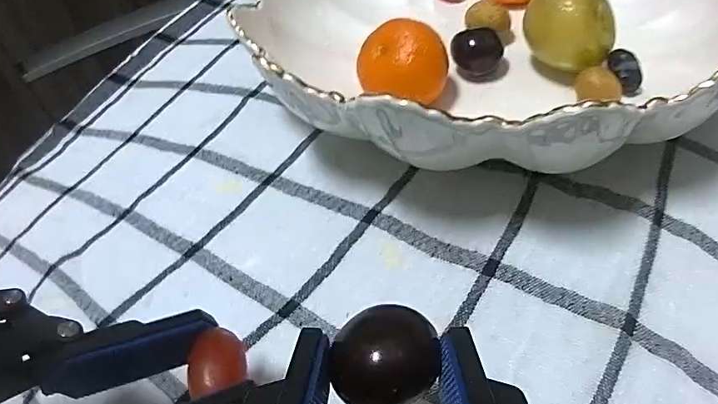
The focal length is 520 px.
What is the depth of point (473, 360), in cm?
10.5
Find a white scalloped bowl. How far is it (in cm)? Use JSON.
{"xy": [688, 7], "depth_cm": 24.1}
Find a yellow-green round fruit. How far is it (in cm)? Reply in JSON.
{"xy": [567, 19], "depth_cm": 22.3}
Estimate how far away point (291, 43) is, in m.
0.271
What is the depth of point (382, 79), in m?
0.235
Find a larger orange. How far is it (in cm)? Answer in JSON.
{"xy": [401, 60], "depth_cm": 23.1}
